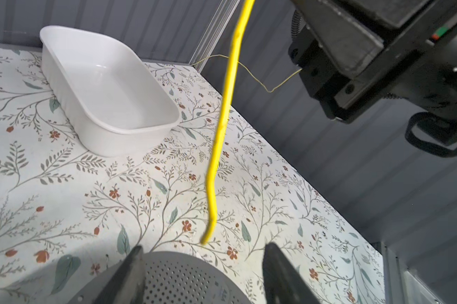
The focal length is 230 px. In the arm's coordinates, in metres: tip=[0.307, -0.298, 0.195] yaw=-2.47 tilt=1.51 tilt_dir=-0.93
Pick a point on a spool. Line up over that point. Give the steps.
Spool: pixel (177, 294)
Spot straight below the gripper: below the image
Offset right in the image ≈ 0.038 m
Offset up in the image ≈ 0.043 m
Image right, in the arm's axes = (cos(yaw), sin(yaw)) = (cos(-2.47), sin(-2.47)) = (-0.783, -0.622)
Image up, in the arm's axes = (-sin(yaw), cos(yaw)) = (0.622, -0.783)
Move = offset right × image right + offset up × image up = 0.038 × (-0.783, -0.622) + 0.043 × (0.622, -0.783) = (-0.003, -0.057) m
Goal = tip + move = (0.307, -0.298) + (-0.003, -0.057) = (0.304, -0.355) m
Distance to move = √((-0.003)² + (-0.057)²) = 0.057 m
Lined up before the move (within 0.02 m)? 0.057 ≥ 0.02, so no
